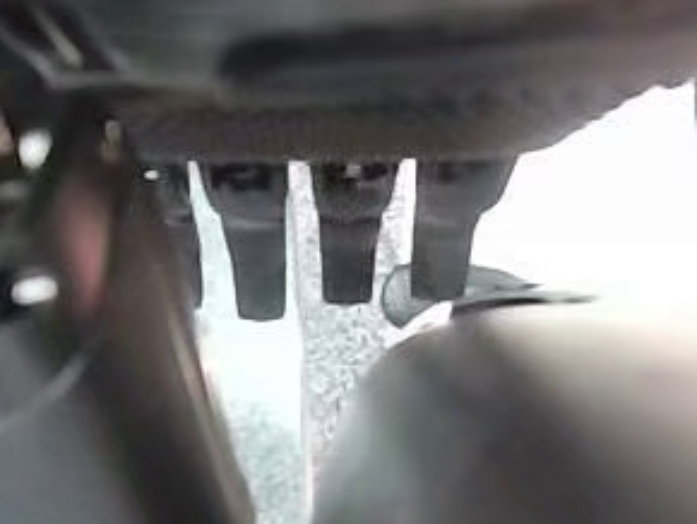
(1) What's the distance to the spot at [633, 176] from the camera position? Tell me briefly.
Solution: The distance from the camera to the spot at [633, 176] is 58.2 centimetres.
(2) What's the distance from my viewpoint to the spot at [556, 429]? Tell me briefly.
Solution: Along the camera's viewing axis, the spot at [556, 429] is 10.1 centimetres out.
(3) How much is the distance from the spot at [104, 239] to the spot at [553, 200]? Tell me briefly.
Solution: The 3D distance between the spot at [104, 239] and the spot at [553, 200] comes to 55.4 centimetres.
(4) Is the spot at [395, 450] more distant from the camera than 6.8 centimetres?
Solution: Yes.
